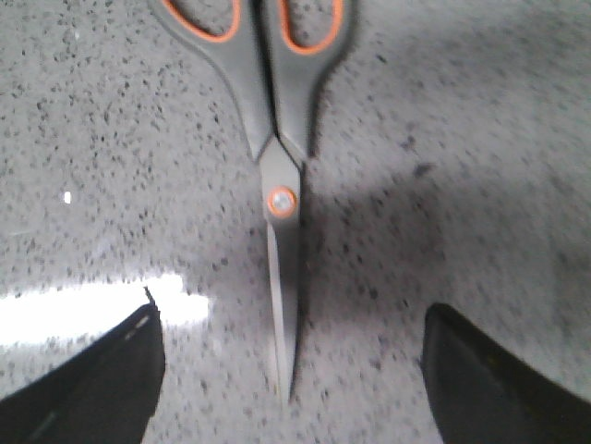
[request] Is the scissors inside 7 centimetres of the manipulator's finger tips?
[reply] Nope.
